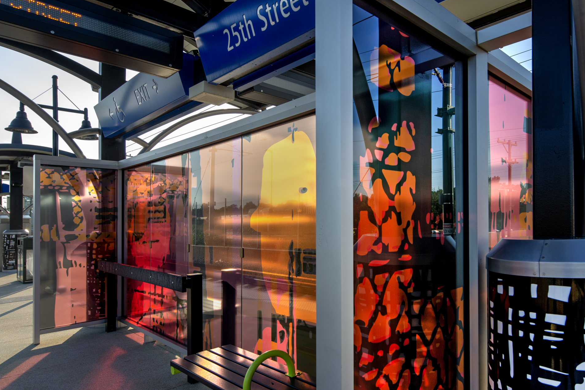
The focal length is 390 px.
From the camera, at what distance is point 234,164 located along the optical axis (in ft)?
13.4

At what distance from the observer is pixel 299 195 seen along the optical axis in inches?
131

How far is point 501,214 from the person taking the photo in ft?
7.59

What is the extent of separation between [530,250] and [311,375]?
2.54m

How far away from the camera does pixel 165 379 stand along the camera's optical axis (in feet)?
13.3

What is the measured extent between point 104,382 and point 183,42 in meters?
3.82

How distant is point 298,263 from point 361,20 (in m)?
2.28

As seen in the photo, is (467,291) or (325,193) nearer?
(325,193)

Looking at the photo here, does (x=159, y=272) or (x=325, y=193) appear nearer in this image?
(x=325, y=193)

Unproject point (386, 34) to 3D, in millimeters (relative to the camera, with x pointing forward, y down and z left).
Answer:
(1619, -654, -389)

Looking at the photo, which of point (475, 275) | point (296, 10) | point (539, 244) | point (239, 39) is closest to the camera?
point (539, 244)

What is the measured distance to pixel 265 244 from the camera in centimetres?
366

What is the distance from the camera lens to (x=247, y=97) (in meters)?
5.91

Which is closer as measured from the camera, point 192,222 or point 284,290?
point 284,290

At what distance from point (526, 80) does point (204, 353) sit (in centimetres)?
312

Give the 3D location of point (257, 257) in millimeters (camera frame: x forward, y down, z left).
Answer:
(3758, 600, 324)

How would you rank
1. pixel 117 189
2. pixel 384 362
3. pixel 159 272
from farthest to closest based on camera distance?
pixel 117 189, pixel 159 272, pixel 384 362

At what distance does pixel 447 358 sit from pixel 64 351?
16.6ft

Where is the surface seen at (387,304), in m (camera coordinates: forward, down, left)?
(1.66, 0.47, -0.41)

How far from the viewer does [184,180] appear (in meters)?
4.87

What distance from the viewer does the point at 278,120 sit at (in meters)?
3.37

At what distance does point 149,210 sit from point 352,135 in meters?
4.82

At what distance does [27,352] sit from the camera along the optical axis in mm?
5097
